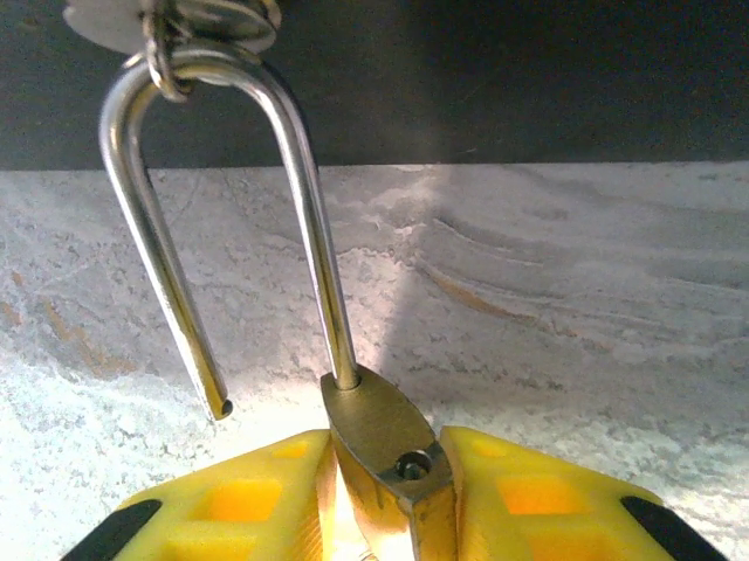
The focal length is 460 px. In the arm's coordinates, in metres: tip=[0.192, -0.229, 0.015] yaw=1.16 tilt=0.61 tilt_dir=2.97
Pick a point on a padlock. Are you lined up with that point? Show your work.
Padlock: pixel (380, 427)
Going straight down, the gripper lands at: (381, 450)
Gap right in the image: about 0.002 m
Gap up in the image: about 0.007 m
Image right, in the arm's axes = (cos(yaw), sin(yaw)) = (cos(1.16), sin(1.16)) = (0.399, 0.917)
Image up, in the arm's axes = (-sin(yaw), cos(yaw)) = (-0.917, 0.399)
Move = gap right * image right + gap up * image up = 0.002 * (0.399, 0.917) + 0.007 * (-0.917, 0.399) = (-0.006, 0.005) m
Goal = tip + move = (0.192, -0.229) + (-0.006, 0.005) = (0.186, -0.224) m
Distance to move = sqrt((-0.006)^2 + 0.005^2) = 0.008 m
Lined up (within 0.02 m)? 0.008 < 0.02, so yes
